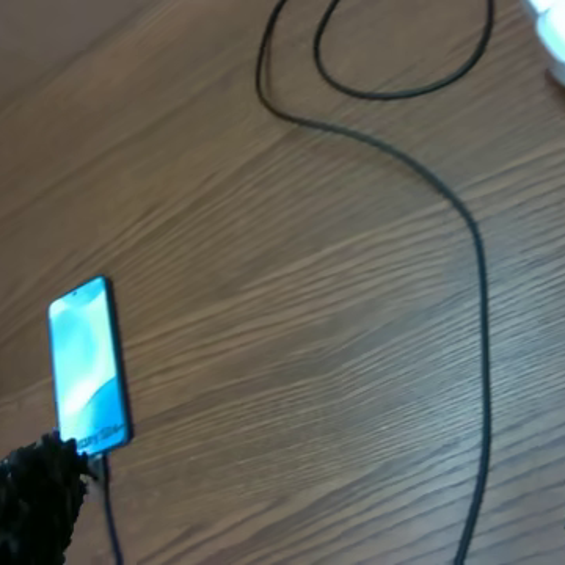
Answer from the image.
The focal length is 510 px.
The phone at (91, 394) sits 41.0 cm from the gripper's fingertips.
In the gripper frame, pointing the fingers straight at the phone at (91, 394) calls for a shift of 21.2 cm left and 20.3 cm down.
